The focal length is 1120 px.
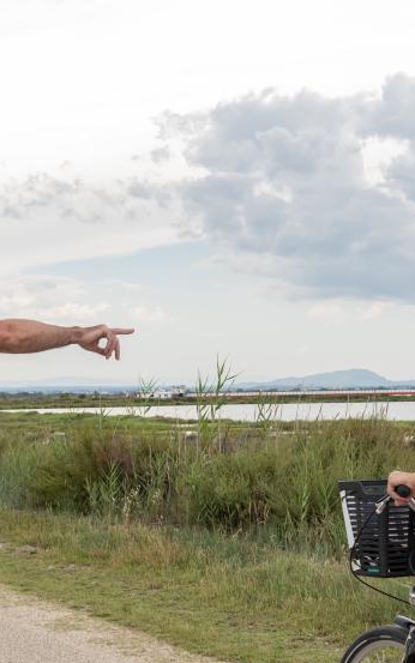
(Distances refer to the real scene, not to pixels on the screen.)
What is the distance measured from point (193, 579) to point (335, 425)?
4557mm

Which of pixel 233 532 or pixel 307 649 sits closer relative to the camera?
pixel 307 649

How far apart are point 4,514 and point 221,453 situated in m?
3.13

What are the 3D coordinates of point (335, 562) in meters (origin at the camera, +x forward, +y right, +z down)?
(10.20, 1.18, 2.13)

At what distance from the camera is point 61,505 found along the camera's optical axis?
1530 cm

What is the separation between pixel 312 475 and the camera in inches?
491

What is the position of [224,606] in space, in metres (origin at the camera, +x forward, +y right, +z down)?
(8.99, 0.14, 2.24)

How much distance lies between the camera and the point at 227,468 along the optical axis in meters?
13.4

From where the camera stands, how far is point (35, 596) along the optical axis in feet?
32.0

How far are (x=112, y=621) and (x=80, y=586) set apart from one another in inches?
61.4

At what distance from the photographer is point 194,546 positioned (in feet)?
37.8

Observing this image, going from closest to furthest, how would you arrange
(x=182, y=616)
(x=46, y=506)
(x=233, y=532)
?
(x=182, y=616), (x=233, y=532), (x=46, y=506)

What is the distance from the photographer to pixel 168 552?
10933 mm

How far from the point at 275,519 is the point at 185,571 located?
2.37 m

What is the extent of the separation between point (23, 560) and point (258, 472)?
10.0 ft

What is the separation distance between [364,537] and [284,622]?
444 centimetres

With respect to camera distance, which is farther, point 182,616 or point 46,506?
point 46,506

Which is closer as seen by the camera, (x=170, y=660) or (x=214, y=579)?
(x=170, y=660)

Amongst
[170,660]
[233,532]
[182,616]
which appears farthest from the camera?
[233,532]

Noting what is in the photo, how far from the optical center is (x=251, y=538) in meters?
12.4

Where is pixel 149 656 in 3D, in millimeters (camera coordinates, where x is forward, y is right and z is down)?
(7434, -394, 2203)

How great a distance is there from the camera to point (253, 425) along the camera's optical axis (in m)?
13.8

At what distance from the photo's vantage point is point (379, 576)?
163 inches
